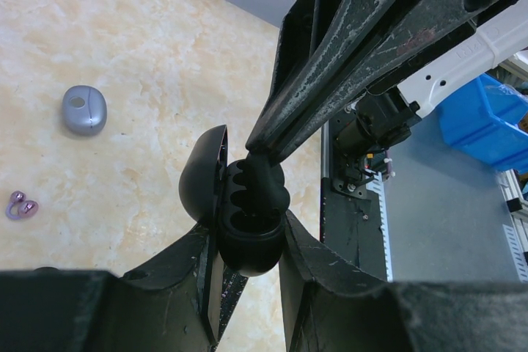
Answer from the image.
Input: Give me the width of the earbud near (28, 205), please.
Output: 0.027 m
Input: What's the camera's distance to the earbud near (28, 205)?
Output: 0.313 m
